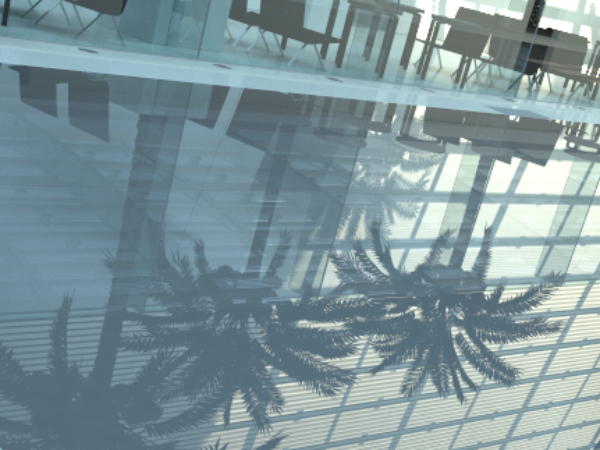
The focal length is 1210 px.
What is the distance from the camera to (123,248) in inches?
217

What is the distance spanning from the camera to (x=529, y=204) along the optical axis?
30.6 ft

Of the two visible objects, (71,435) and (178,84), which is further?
(178,84)

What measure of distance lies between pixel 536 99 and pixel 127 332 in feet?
44.1

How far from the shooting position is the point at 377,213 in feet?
25.1

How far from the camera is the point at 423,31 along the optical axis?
15.0 metres

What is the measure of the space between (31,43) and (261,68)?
3005mm

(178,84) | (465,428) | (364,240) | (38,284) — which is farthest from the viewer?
(178,84)

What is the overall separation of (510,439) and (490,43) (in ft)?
39.9

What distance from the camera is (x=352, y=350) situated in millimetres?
4911

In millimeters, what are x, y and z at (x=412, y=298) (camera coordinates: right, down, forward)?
(536, 358, 5910)

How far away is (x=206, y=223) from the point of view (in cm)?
636

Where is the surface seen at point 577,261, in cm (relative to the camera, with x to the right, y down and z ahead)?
(169, 24, 772)

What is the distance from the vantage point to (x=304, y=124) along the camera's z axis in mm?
10484

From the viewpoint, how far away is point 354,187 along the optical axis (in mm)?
8309

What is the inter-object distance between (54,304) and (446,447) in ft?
5.10

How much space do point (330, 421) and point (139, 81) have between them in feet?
22.8

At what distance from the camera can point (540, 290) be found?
6.73 m

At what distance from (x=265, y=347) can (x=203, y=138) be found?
423cm

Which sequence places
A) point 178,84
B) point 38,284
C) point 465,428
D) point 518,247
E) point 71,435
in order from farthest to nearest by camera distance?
point 178,84 > point 518,247 > point 38,284 > point 465,428 > point 71,435

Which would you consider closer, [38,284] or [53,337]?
[53,337]

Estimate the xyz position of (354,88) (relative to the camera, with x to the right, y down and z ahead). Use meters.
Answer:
(0.57, -1.44, 13.73)

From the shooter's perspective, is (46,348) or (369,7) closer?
(46,348)
